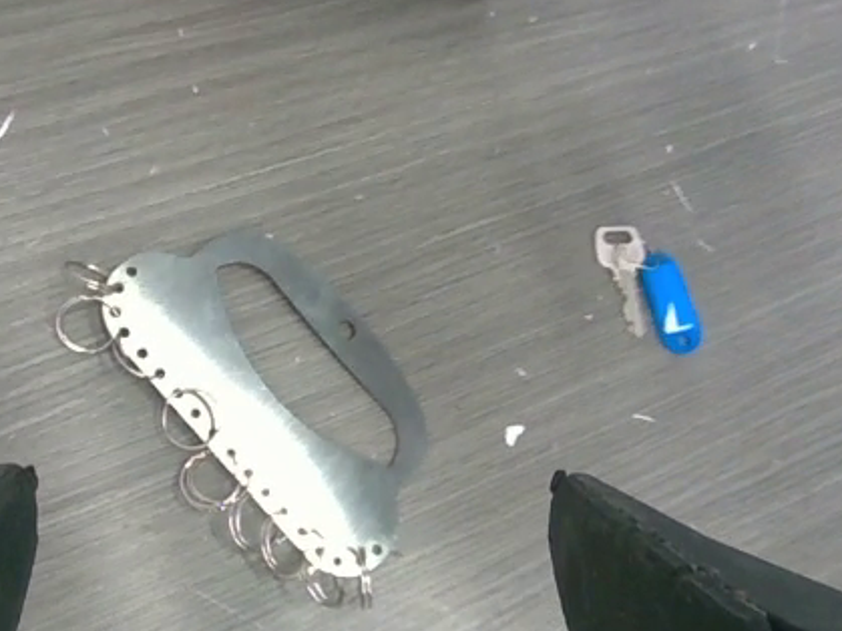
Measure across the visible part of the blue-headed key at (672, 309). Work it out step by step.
Real size ≈ 4.9 cm
Opposite edges: (653, 251), (687, 352)
Size in the image = √((687 − 653)² + (352 − 251)²) = 107 px
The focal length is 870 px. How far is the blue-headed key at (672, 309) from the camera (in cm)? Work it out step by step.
Distance = focal length × real size ÷ size in the image = 870 × 4.9 ÷ 107 = 39.8 cm
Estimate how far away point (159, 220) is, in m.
0.348
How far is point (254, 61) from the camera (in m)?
0.373
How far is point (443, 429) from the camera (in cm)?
35.9
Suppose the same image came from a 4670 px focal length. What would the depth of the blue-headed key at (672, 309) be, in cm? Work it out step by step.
Distance = focal length × real size ÷ size in the image = 4670 × 4.9 ÷ 107 = 213.9 cm
